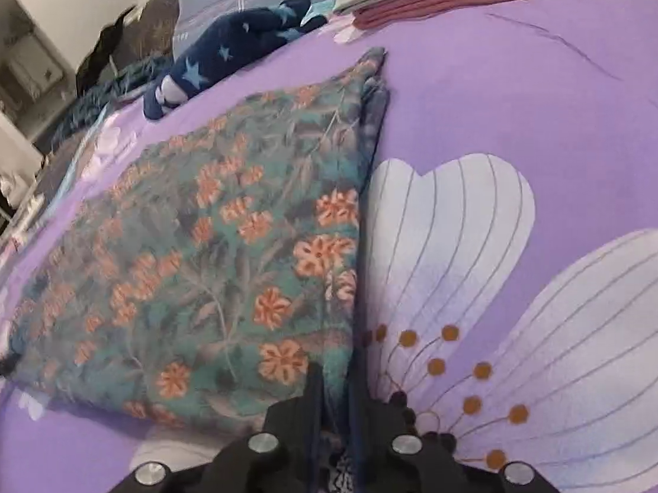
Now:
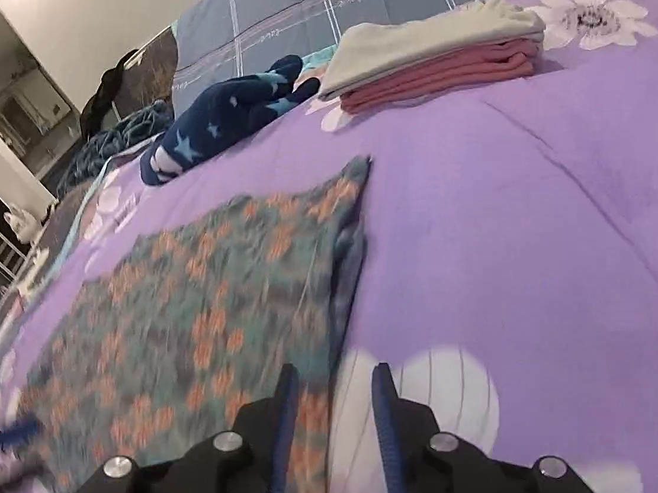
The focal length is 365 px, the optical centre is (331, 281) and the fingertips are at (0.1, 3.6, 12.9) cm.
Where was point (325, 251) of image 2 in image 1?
[353, 92]
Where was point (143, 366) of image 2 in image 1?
[142, 228]
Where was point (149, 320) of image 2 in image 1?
[151, 192]
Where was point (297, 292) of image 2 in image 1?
[325, 123]
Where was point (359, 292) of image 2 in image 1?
[386, 123]
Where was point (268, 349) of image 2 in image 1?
[293, 168]
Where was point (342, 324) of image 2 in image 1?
[372, 143]
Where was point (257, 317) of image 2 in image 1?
[281, 149]
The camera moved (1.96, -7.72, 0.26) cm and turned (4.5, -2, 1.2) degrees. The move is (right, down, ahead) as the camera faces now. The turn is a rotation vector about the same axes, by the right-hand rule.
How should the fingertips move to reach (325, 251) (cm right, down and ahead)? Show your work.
In image 1: (353, 92)
Lens distortion: too large to triangulate
Depth by eye ≈ 20.3 cm
Right of the camera = (x − centre x) × depth / focal length = (325 − 331) × 20.3 / 365 = -0.3 cm
Down from the camera = (y − centre y) × depth / focal length = (251 − 281) × 20.3 / 365 = -1.7 cm
From the fingertips = (right, down, depth) − fingertips = (-0.3, -1.7, 20.3) − (0.1, 3.6, 12.9) = (-0.4, -5.3, 7.4) cm
Between the fingers? no
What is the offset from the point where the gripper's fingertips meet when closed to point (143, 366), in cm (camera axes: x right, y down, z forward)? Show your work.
In image 1: (142, 228)
Lens distortion: too large to triangulate
Depth by eye ≈ 24.5 cm
Right of the camera ≈ -14.3 cm
Down from the camera ≈ 6.5 cm
From the fingertips = (right, down, depth) − fingertips = (-14.3, 6.5, 24.5) − (0.1, 3.6, 12.9) = (-14.4, 2.9, 11.6) cm
Between the fingers? no
